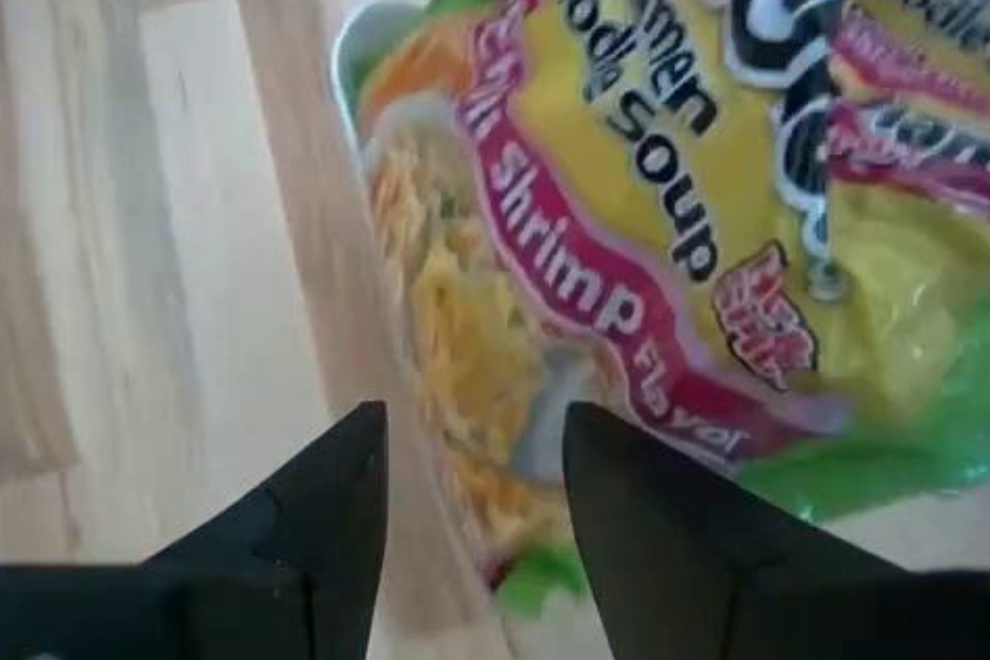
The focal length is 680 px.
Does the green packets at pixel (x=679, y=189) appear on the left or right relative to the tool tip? right
